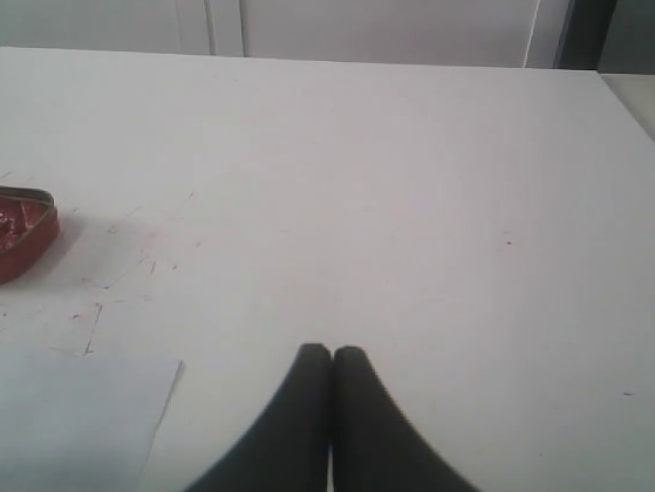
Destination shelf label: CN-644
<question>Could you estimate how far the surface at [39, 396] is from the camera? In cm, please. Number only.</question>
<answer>31.4</answer>
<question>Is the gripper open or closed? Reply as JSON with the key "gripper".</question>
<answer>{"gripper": "closed"}</answer>
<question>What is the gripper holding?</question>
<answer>The gripper isn't holding anything.</answer>
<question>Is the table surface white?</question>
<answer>Yes, it's white.</answer>
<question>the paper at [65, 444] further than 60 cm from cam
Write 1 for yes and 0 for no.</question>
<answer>0</answer>
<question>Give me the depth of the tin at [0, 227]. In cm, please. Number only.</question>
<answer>39.9</answer>
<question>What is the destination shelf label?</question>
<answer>The destination shelf label is CN-644.</answer>
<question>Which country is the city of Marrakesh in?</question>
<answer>Marrakesh is in Morocco.</answer>
